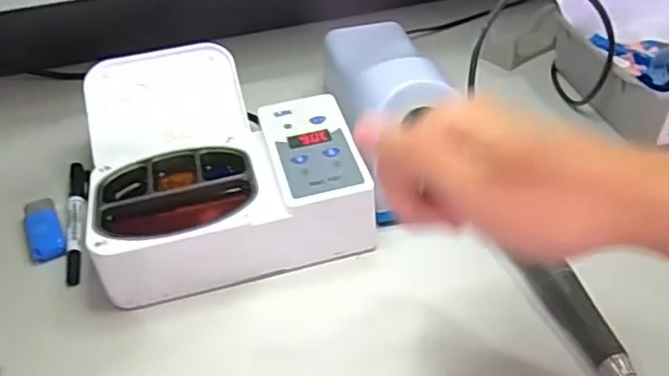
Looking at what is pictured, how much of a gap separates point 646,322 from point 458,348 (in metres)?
0.120

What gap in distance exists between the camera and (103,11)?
711 millimetres

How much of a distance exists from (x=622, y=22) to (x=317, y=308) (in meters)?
0.413

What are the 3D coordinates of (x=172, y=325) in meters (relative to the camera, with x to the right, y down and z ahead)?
(-0.102, 0.086, 0.378)

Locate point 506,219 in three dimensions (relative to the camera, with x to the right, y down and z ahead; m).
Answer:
(0.071, 0.013, 0.248)

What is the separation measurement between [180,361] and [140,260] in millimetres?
69

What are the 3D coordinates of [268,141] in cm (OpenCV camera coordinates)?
(-4.7, -3.3, 43.1)

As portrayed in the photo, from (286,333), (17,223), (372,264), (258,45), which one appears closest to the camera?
(286,333)

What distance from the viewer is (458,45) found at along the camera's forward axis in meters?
0.656

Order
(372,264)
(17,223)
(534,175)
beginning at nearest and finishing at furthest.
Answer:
(534,175)
(372,264)
(17,223)

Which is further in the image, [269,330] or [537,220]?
[269,330]

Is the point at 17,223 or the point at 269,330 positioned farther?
the point at 17,223

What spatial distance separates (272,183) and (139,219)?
3.72 inches

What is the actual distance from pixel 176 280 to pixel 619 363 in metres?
0.270

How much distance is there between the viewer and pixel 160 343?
36.8cm

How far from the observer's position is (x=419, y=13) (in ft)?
2.486

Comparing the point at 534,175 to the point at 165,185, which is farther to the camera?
the point at 165,185

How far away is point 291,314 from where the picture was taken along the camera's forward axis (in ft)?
1.263

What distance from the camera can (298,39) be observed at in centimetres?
75.7

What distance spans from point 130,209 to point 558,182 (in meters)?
0.287

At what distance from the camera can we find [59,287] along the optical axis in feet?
1.376

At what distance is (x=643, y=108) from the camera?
18.41 inches

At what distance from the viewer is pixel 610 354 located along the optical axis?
33.1 centimetres
